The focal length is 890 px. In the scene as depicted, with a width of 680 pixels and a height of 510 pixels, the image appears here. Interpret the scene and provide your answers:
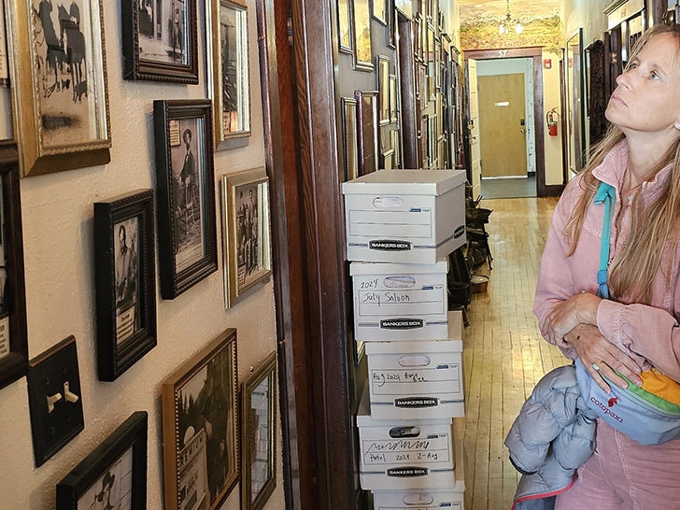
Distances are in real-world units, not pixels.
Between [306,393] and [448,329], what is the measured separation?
54cm

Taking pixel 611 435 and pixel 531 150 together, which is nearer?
pixel 611 435

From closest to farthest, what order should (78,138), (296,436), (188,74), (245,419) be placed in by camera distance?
(78,138), (188,74), (245,419), (296,436)

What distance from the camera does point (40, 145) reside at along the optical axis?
1.11 m

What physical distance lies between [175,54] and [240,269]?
594 millimetres

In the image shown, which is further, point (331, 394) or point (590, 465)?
point (331, 394)

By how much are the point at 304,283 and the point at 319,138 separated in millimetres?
505

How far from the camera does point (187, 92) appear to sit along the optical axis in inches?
68.0

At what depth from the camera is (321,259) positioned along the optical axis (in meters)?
3.06

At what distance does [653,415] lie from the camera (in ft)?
5.72

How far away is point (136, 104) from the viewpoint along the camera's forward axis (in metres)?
1.47

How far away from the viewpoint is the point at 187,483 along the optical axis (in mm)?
1656

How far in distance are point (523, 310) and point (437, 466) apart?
12.5 ft

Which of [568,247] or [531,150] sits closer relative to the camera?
[568,247]

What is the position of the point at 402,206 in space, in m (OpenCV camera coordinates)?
(0.20, -0.16, 2.91)

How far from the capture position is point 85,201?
127 centimetres

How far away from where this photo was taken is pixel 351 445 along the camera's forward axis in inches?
126

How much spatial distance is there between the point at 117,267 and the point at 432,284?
1.77 metres

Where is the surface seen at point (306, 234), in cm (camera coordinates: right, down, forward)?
(-11, -7, 306)

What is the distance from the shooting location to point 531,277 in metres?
8.01

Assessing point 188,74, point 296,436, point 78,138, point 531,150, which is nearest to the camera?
point 78,138

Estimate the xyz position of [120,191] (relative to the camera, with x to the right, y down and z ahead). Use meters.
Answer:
(-0.34, -0.10, 1.39)

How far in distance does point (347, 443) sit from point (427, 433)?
29 centimetres
